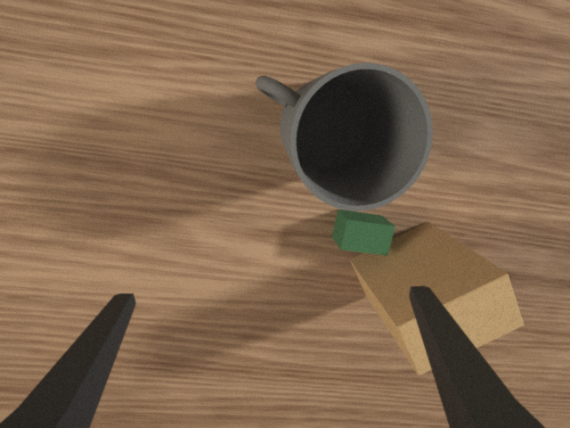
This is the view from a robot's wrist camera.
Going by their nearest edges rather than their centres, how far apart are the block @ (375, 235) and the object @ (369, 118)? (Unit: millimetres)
38
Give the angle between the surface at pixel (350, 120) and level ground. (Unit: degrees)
0
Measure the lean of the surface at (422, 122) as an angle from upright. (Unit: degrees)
3
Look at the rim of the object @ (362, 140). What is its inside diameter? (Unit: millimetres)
88
